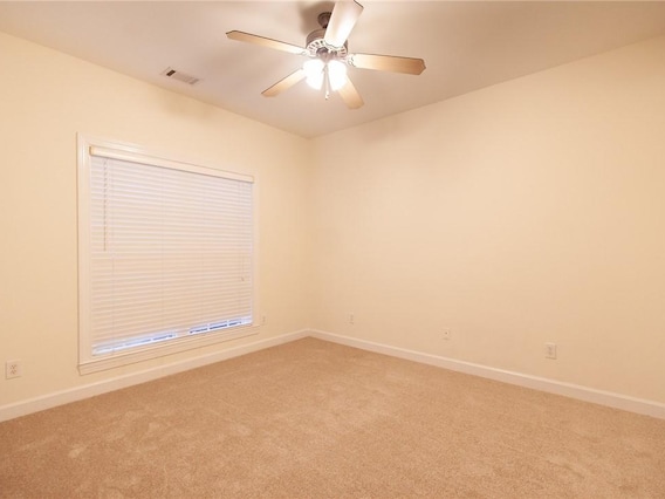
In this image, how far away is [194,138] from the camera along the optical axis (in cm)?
352

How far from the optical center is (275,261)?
4.37m

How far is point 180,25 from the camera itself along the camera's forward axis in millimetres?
2331

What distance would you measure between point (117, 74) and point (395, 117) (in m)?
2.67

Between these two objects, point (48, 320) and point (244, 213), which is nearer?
point (48, 320)

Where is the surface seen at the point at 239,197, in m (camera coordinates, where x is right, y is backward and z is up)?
(-1.06, -3.97, 0.59)

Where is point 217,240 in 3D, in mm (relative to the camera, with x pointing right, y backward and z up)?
(-1239, -3760, 94)

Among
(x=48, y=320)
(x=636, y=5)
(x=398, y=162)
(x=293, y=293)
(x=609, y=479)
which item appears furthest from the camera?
(x=293, y=293)

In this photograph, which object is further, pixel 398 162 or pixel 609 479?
pixel 398 162

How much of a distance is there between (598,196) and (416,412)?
7.02 ft

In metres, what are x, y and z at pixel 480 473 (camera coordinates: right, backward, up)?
(0.78, -1.83, -1.18)

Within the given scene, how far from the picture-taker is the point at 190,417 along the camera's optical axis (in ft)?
8.01

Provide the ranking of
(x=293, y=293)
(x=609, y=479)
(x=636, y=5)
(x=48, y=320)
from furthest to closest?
1. (x=293, y=293)
2. (x=48, y=320)
3. (x=636, y=5)
4. (x=609, y=479)

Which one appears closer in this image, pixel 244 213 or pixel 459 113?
pixel 459 113

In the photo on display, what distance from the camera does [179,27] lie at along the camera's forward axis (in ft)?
7.73

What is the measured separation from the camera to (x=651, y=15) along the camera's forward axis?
7.23ft

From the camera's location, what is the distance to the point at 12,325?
96.8 inches

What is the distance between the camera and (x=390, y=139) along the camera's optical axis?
154 inches

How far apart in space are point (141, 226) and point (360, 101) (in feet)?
7.15

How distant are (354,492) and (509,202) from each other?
8.48 feet

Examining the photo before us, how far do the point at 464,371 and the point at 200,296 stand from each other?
2.72 m

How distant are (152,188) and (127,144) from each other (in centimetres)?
41

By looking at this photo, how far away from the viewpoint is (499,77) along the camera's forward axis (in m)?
3.03
